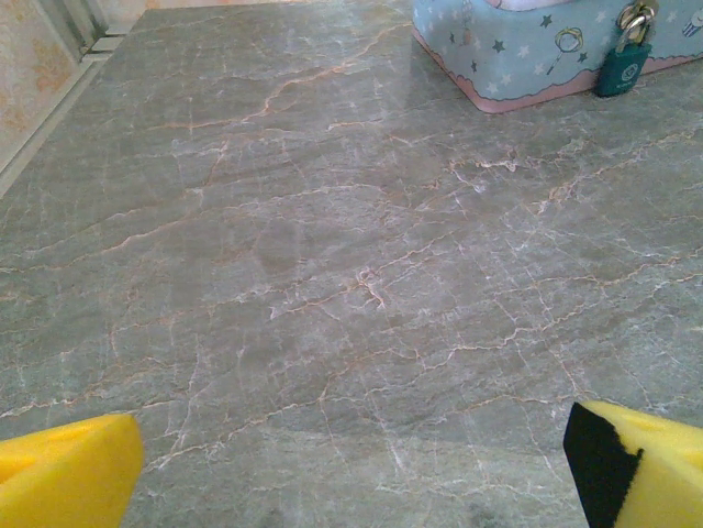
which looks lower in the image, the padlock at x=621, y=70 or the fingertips the fingertips
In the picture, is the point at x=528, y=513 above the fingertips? no
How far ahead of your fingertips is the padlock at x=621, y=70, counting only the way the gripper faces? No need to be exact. around 8 inches
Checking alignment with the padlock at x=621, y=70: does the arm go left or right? right
